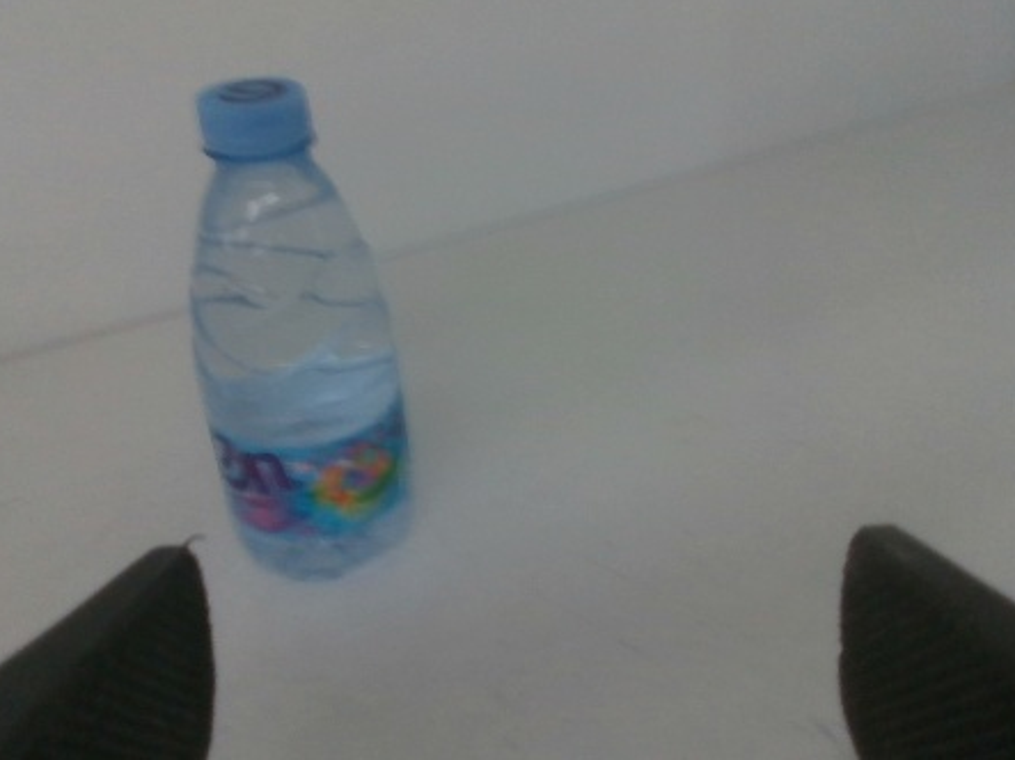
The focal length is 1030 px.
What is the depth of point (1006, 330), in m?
0.474
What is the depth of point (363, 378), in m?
0.324
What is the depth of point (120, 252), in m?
0.503
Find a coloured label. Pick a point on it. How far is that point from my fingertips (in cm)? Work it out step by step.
Where the fingertips would meet: at (531, 602), depth ≈ 11.9 cm
Coloured label: at (319, 481), depth ≈ 33.2 cm
Forward = object depth - fingertip depth = 33.2 - 11.9 = 21.3 cm
Right of the fingertips ≈ -6.1 cm
Down from the fingertips ≈ 1.3 cm
Straight-line distance = √(forward² + right² + down²) = √(21.3² + (-6.1)² + 1.3²) = 22.2 cm
